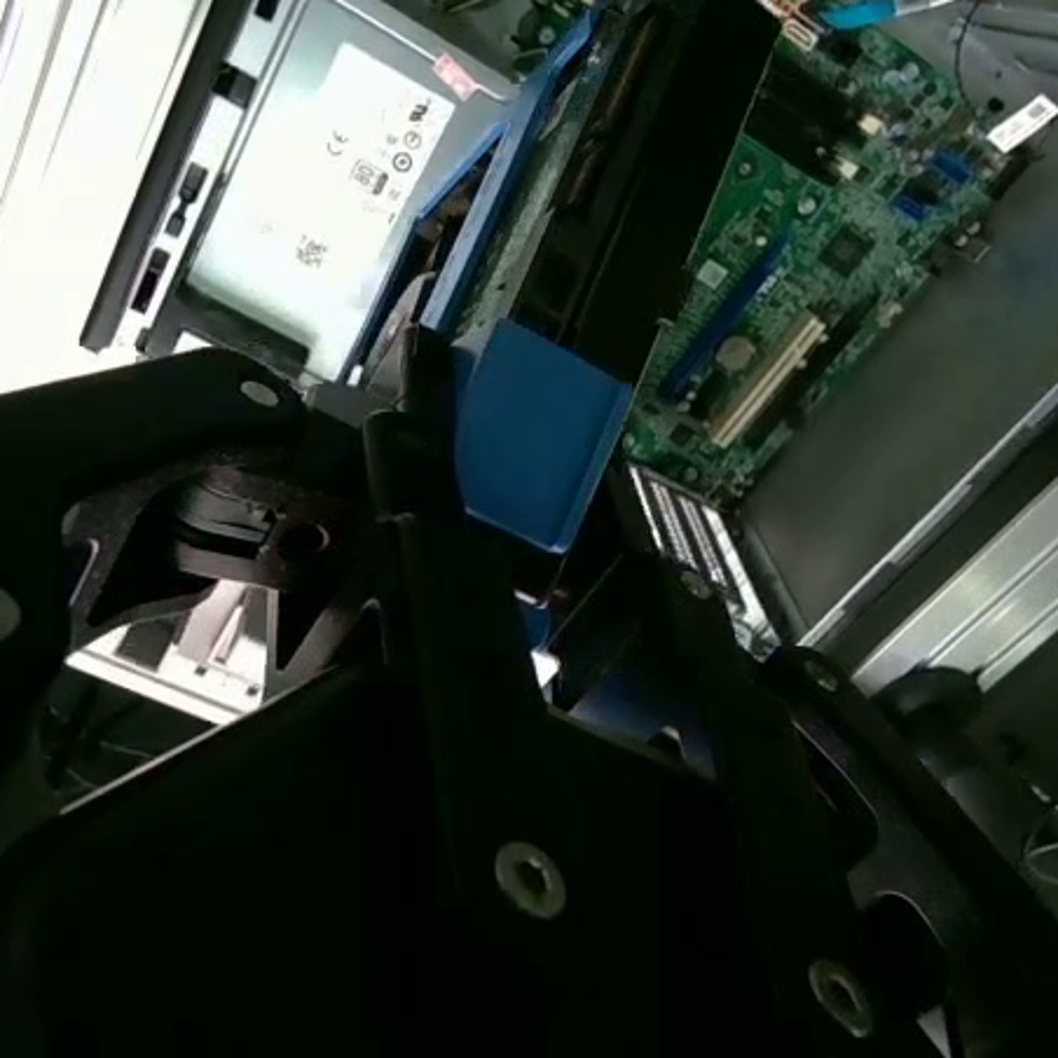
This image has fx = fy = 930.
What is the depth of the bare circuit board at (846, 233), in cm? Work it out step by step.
Physical size ~ 24.6 cm
Edges: (736, 499), (919, 58)
Size in the image = sqrt((919 - 736)**2 + (499 - 58)**2) = 477 px
Distance from the camera = focal length * physical size / size in the image = 930 * 24.6 / 477 = 48.0 cm
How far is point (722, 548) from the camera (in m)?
0.514
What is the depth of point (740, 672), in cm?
10.3
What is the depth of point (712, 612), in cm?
11.5
